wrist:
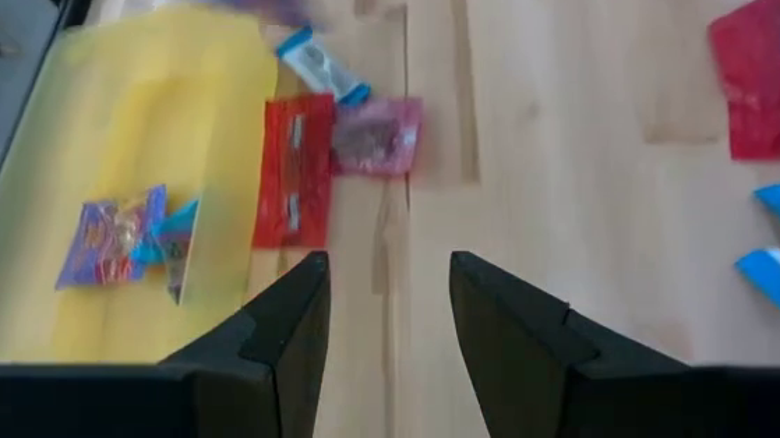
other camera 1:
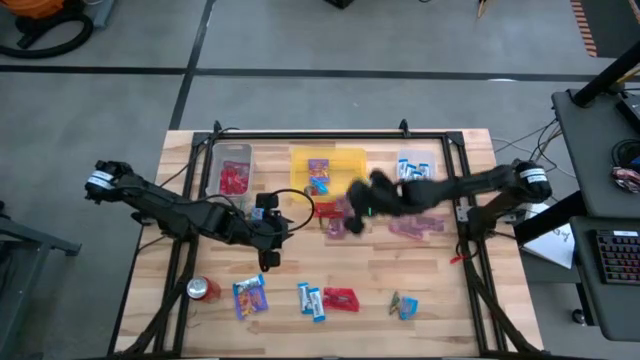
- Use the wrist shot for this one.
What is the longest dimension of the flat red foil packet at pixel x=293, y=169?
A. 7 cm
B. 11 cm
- B
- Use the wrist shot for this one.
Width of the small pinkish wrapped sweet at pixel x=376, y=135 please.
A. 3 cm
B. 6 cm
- B
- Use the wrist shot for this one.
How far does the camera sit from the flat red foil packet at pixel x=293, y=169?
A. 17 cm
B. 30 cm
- B
